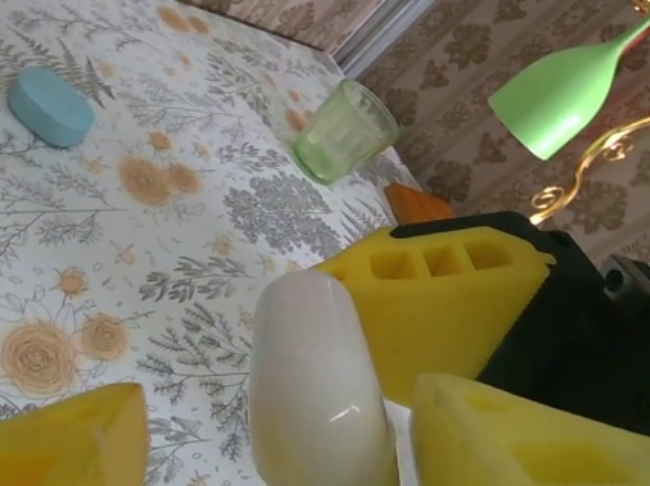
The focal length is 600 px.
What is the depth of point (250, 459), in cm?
35.9
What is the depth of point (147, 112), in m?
0.513
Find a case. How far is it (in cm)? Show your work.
Location: (323, 411)
Edges: (250, 424), (383, 409)
Size in the image = √((383 - 250)² + (424 - 409)²) = 134 px
Actual size ≈ 2.1 cm
Distance = focal length · actual size / size in the image = 600 · 2.1 / 134 = 9.4 cm
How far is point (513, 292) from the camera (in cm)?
14.2
